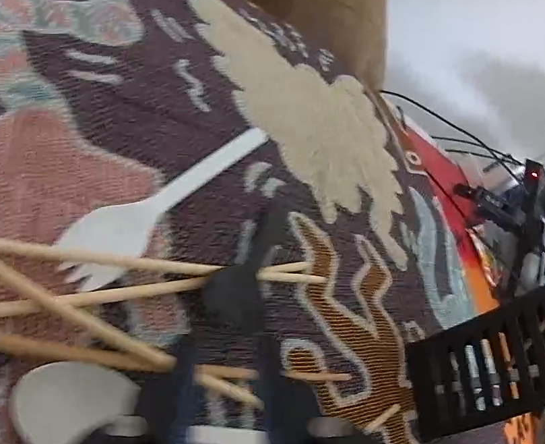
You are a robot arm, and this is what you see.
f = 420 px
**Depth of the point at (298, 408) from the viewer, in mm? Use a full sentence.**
The picture puts the point at (298, 408) at a depth of 82 millimetres.

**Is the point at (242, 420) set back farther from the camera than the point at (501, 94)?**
Nope

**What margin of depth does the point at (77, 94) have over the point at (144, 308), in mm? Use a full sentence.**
Subtracting the depth of the point at (144, 308) from that of the point at (77, 94) gives 27 millimetres.

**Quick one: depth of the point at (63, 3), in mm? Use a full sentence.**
The camera is separated from the point at (63, 3) by 211 millimetres.

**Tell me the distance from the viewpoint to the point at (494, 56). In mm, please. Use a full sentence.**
The distance from the camera to the point at (494, 56) is 921 millimetres.

